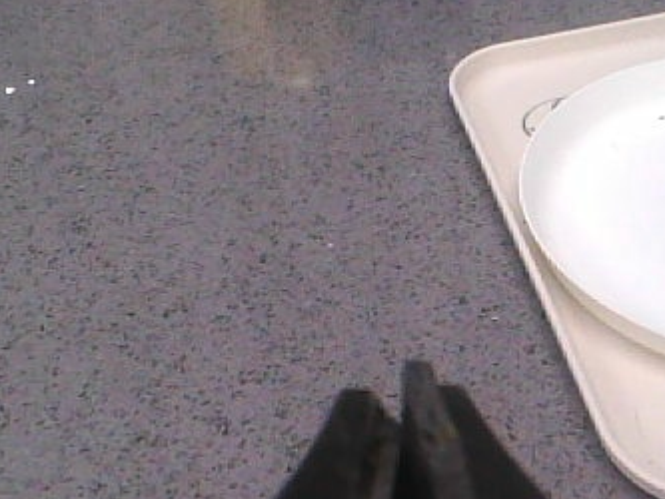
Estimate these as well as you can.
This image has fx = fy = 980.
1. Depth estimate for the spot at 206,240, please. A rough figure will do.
41 cm
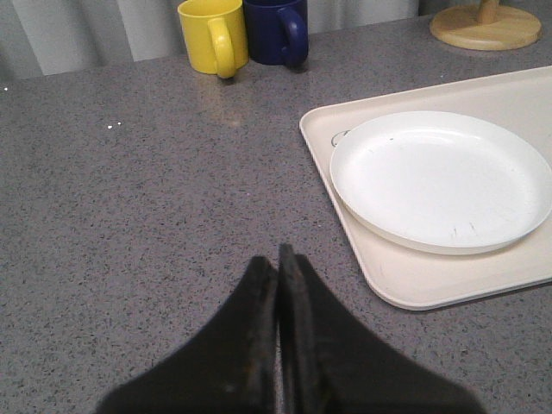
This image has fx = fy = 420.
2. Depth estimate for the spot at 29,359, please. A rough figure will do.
29 cm
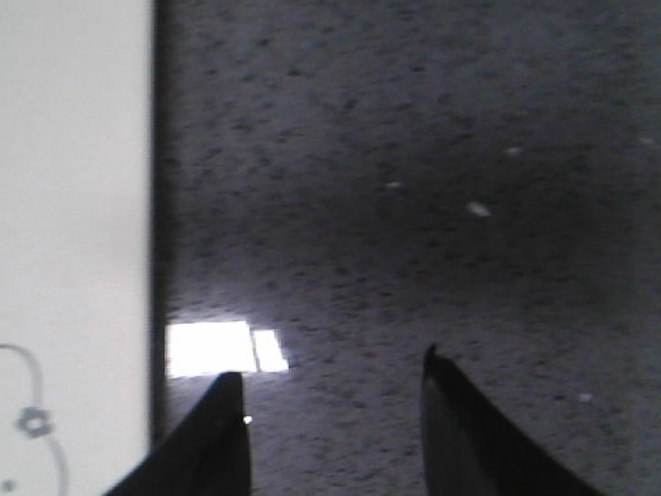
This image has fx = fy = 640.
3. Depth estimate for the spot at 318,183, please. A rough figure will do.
22 cm
